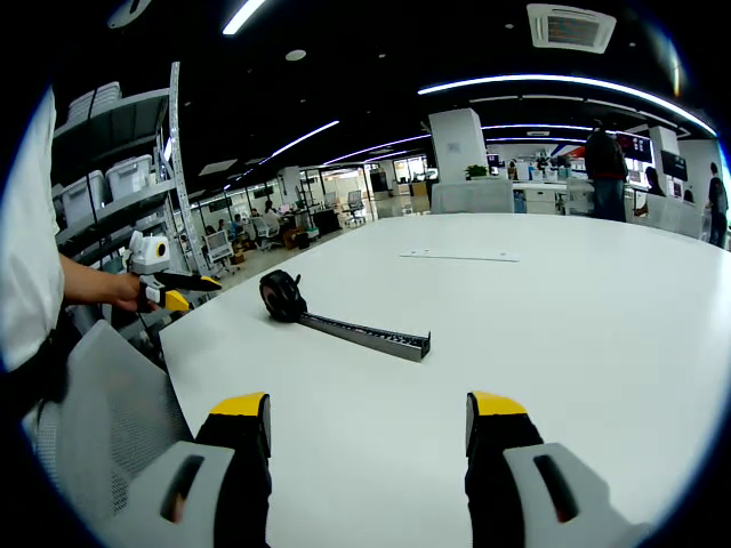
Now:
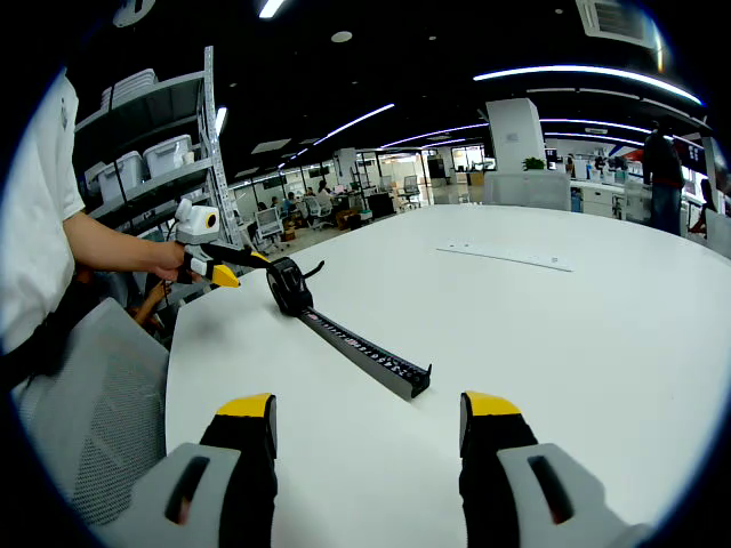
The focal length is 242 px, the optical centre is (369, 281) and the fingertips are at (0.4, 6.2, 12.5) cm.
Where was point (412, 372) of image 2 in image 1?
[416, 341]
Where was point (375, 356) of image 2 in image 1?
[382, 337]
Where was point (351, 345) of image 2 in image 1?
[359, 333]
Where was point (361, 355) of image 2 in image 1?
[370, 338]
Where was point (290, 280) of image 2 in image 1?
[288, 289]
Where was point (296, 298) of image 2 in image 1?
[294, 305]
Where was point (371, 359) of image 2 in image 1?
[380, 339]
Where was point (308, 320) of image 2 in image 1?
[309, 322]
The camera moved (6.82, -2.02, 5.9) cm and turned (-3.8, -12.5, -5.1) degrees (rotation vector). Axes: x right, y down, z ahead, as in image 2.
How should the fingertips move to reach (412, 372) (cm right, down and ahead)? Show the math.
In image 1: (416, 341)
Lens distortion: small
With the camera's turn undone = (416, 341) rotated by (3.8, 12.5, 5.1) degrees = (468, 334)
Shift in x = 468 - 412 = 56 px
Pixels from centre = 468 - 369 = 99 px
Depth = (focal length × move right - pixels from centre × move ahead) / shift = (242 × 6.82 - 99 × 5.9) / 56 = (1650.44 - 584.1) / 56 = 1066.34 / 56 = 19.0 cm
Right of the camera ≈ 3.6 cm
Down from the camera ≈ 7.7 cm
From the fingertips = (right, down, depth) - fingertips = (3.6, 7.7, 19.0) - (0.4, 6.2, 12.5) = (3.2, 1.5, 6.5) cm
Between the fingers? no
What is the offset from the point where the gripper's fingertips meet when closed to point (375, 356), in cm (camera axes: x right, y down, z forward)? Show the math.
In image 1: (382, 337)
Lens distortion: small
With the camera's turn undone = (382, 337) rotated by (3.8, 12.5, 5.1) degrees = (431, 325)
Shift in x = 431 - 375 = 56 px
Pixels from centre = 431 - 369 = 62 px
Depth = (focal length × move right - pixels from centre × move ahead) / shift = (242 × 6.82 - 62 × 5.9) / 56 = (1650.44 - 365.8) / 56 = 1284.64 / 56 = 22.9 cm
Right of the camera ≈ 0.5 cm
Down from the camera ≈ 7.3 cm
From the fingertips = (right, down, depth) - fingertips = (0.5, 7.3, 22.9) - (0.4, 6.2, 12.5) = (0.1, 1.1, 10.4) cm
Between the fingers? no
